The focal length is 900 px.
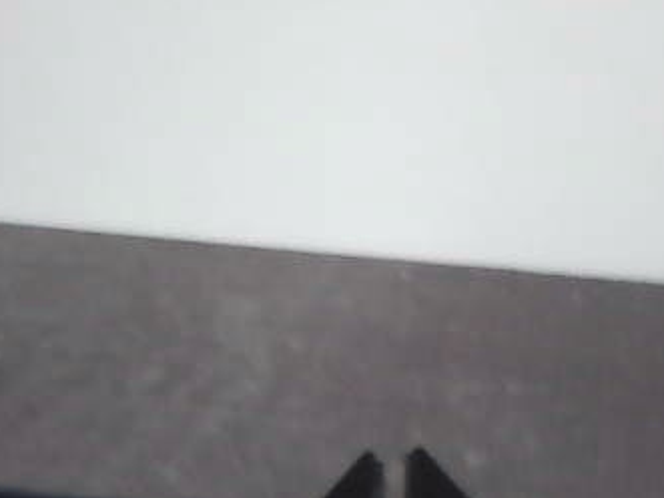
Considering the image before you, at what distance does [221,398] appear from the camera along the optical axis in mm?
566

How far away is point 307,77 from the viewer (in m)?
0.724

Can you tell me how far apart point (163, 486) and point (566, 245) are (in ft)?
1.270

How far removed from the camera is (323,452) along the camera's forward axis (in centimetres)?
51.1

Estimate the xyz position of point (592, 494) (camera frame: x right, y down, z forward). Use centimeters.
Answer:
(13.8, 13.0, 47.1)

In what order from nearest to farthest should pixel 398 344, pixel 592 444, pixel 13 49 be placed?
pixel 592 444
pixel 398 344
pixel 13 49

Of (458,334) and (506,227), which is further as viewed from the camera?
(506,227)

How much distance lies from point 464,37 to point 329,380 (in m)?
0.282

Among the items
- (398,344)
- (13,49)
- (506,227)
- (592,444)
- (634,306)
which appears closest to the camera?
(592,444)

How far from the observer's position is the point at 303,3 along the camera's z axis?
2.306 ft

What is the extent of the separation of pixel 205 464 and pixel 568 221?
0.362 meters

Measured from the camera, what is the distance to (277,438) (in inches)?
20.66

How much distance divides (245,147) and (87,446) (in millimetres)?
317

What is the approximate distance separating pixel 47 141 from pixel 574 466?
0.538 meters

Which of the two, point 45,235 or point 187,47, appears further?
point 45,235

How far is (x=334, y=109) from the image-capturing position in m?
0.728

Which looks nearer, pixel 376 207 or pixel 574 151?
pixel 574 151

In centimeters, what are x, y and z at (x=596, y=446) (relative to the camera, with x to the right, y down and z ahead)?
(15.2, 11.4, 51.1)

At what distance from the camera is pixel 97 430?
1.761 ft

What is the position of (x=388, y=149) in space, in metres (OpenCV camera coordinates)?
(0.045, -0.080, 0.729)

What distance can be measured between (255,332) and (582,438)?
0.243m

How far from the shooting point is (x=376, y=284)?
2.362 ft

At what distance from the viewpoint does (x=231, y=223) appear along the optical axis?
0.791 meters
